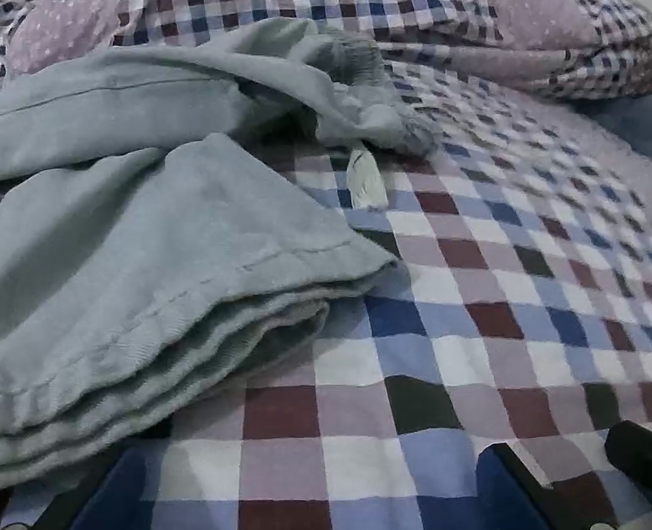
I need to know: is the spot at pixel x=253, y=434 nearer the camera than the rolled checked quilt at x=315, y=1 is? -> Yes.
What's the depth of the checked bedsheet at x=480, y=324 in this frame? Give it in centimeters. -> The camera is 17.2 cm from the checked bedsheet at x=480, y=324.
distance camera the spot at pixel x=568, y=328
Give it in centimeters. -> Approximately 18.3 cm.
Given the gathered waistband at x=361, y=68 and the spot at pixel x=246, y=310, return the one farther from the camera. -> The gathered waistband at x=361, y=68, it's more distant.
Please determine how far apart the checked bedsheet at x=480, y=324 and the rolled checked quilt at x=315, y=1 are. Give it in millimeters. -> Around 604 mm.
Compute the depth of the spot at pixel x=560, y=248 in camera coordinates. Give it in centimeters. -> That's 24.2 cm.
